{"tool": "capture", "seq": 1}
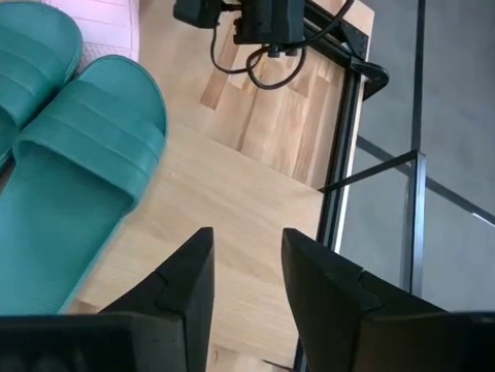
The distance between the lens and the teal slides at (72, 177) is 27 cm.
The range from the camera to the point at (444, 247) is 191 cm.
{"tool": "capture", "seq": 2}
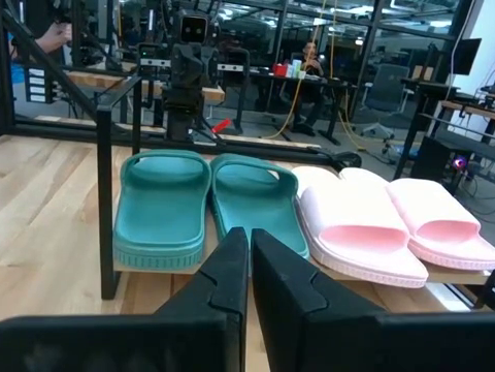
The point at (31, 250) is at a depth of 35 cm.
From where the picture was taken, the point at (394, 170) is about 390 cm away.
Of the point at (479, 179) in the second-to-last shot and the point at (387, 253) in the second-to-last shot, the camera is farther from the point at (479, 179) in the second-to-last shot.
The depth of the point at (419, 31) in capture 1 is 243 cm.
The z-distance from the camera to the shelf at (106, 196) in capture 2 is 25 cm.
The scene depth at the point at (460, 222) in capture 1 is 203 cm.
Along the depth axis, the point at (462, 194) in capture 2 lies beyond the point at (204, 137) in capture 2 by 259 cm.
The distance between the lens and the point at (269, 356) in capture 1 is 33 cm.
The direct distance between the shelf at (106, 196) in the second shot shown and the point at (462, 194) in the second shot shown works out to 381 cm.
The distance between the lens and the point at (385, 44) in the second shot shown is 461 cm.
